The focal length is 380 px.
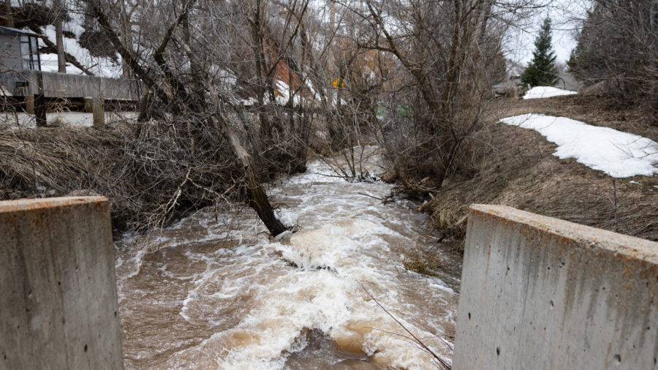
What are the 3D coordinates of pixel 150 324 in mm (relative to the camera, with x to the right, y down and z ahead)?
(-2068, 1611, 4395)

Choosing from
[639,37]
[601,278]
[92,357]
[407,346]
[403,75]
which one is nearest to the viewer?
[601,278]

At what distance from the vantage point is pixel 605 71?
1098cm

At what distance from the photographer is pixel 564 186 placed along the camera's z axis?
617 centimetres

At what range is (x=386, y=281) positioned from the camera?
18.1ft

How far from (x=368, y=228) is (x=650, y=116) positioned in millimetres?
6945

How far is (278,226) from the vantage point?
7.02 m

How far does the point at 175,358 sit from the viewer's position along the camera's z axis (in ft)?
12.4

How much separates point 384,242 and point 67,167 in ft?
19.2

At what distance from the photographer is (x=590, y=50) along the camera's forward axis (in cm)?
1130

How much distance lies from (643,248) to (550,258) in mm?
370

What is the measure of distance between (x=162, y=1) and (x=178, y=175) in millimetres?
3369

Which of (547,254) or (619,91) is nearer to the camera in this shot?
(547,254)

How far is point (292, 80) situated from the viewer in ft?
37.8

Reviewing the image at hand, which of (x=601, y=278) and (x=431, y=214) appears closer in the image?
(x=601, y=278)

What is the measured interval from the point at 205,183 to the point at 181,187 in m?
0.61

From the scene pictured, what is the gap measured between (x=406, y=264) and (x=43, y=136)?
692 cm

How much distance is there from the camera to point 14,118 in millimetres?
6875

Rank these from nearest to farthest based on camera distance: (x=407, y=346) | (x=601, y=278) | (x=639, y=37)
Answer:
(x=601, y=278) < (x=407, y=346) < (x=639, y=37)

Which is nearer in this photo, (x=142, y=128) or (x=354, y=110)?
(x=142, y=128)

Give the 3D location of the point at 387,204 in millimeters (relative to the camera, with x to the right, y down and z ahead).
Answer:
(1469, 484, 9484)

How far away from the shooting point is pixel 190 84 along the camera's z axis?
8.13m

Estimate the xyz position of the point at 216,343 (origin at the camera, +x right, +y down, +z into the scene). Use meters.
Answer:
(-1.19, 1.68, 4.03)
